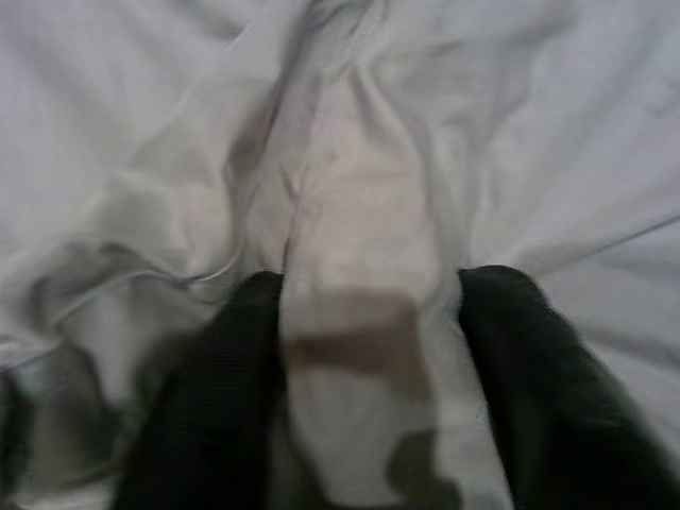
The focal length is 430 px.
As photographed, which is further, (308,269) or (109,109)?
(109,109)

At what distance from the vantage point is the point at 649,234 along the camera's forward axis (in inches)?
3.56

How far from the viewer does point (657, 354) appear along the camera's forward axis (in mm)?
94

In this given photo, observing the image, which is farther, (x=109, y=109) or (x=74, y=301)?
(x=109, y=109)

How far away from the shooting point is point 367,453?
0.077 metres

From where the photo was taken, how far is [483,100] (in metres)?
0.097

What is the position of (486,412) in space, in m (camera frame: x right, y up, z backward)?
(0.023, -0.025, -0.069)

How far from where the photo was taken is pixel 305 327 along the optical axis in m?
0.076

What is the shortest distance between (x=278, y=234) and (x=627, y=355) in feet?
0.267

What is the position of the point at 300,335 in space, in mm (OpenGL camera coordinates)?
(-8, -14, -75)

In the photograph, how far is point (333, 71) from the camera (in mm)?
92

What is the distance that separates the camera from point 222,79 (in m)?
0.090

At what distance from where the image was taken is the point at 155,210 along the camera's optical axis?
0.087m

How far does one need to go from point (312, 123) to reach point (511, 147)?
0.045m

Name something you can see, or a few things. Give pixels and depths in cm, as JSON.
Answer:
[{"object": "duvet", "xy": [361, 244], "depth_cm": 8.1}]

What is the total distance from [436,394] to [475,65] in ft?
0.237
